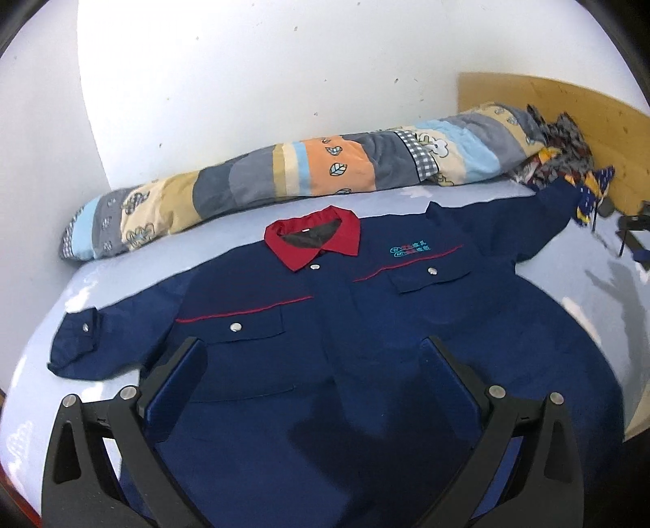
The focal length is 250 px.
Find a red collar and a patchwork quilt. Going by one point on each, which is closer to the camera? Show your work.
Red collar: pixel (344, 243), depth ≈ 40.5 cm
Patchwork quilt: pixel (479, 143), depth ≈ 56.2 cm
Compare the depths: 40.5 < 56.2
Answer: red collar
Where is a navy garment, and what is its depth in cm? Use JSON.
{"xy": [315, 418], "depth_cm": 19.3}
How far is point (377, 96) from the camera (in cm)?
94.7
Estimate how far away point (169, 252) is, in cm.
54.5
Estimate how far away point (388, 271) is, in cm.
33.4
